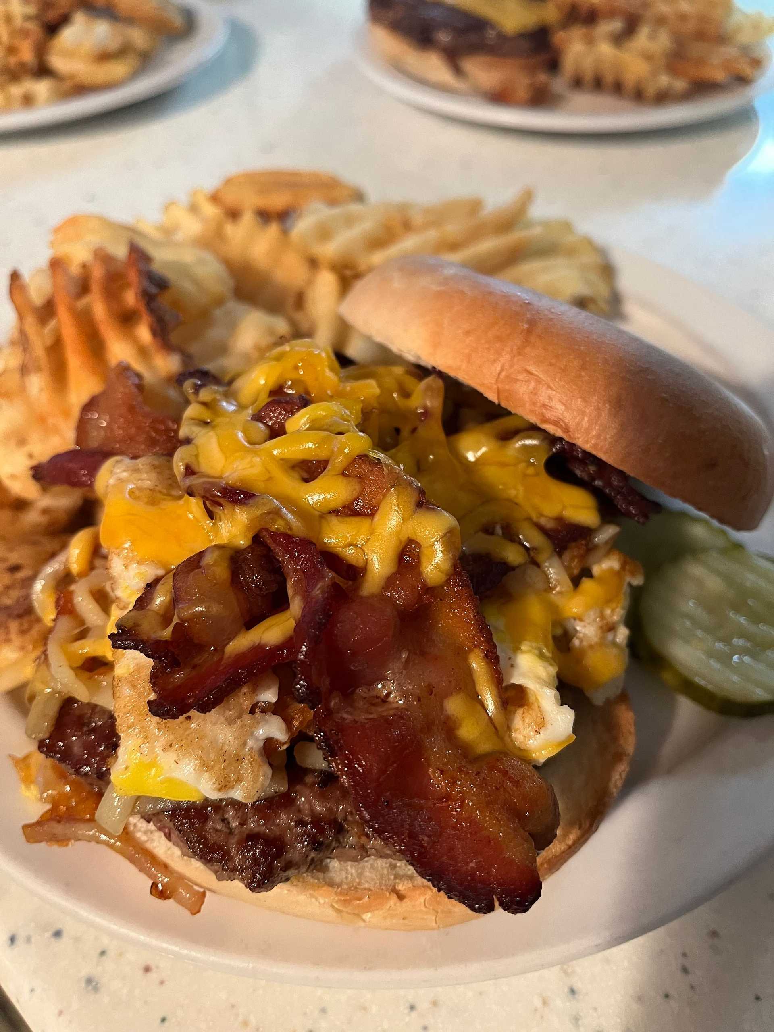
- real distance the bottom bun @ (x=398, y=883) to the golden brown fry @ (x=78, y=334): 144 mm.
- estimated depth of the golden brown fry @ (x=78, y=334): 220 mm.
- camera proximity the pickle slice @ (x=669, y=539) vs the bottom bun @ (x=398, y=883): The bottom bun.
- the burger patty @ (x=227, y=822) distance from the waffle fry @ (x=166, y=258): 153 mm.
- farther from camera (the waffle fry @ (x=166, y=258) vs the burger patty @ (x=227, y=822)): The waffle fry.
